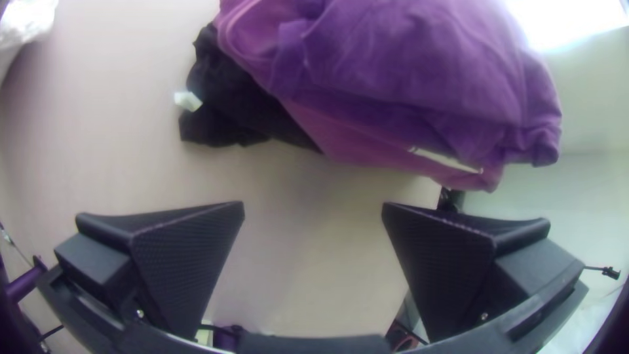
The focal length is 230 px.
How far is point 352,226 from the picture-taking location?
0.270 m

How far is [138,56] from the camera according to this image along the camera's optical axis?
187 millimetres

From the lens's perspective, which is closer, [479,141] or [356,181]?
[479,141]

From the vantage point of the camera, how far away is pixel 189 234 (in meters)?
0.060

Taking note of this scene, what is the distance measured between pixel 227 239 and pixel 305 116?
4.52 inches

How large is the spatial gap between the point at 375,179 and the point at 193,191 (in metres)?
0.219

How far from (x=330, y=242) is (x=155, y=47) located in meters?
0.318

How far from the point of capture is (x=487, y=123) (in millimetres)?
127

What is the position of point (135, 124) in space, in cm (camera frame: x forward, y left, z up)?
(18.7, 19.7, 2.9)

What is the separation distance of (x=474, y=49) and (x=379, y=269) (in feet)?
0.969

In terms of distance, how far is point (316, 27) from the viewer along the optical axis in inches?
3.37

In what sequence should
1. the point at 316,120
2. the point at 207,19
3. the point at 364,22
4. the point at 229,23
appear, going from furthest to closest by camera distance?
1. the point at 207,19
2. the point at 316,120
3. the point at 229,23
4. the point at 364,22

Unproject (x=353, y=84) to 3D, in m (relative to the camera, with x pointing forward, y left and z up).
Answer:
(0.112, -0.020, 0.034)

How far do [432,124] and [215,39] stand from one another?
0.194 m

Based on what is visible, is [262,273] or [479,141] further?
[262,273]

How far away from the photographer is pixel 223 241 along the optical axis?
0.084 metres

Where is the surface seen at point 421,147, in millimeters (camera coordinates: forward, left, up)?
(163, -83, 3)

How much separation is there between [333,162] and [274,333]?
248 millimetres

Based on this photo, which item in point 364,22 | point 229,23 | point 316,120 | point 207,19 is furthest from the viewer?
point 207,19

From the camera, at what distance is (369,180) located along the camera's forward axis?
0.918 ft

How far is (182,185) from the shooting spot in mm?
205

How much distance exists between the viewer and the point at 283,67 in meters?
0.126

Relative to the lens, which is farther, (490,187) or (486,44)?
(490,187)
